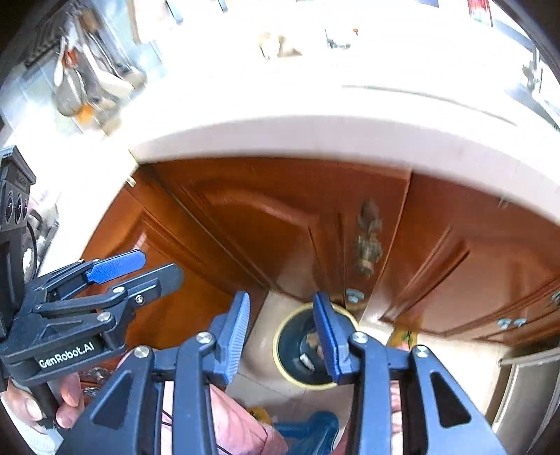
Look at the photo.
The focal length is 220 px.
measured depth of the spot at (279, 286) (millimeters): 681
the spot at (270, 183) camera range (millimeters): 203
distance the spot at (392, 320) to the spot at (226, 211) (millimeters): 545
